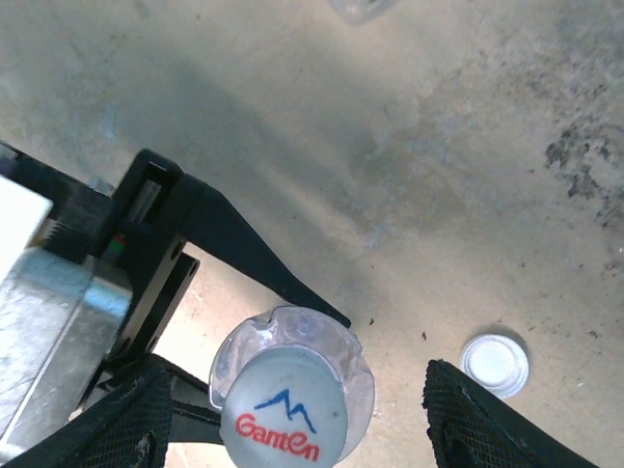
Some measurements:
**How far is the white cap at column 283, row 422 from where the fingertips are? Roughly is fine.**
The gap is 1 centimetre.

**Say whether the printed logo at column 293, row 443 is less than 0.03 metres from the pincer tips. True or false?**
True.

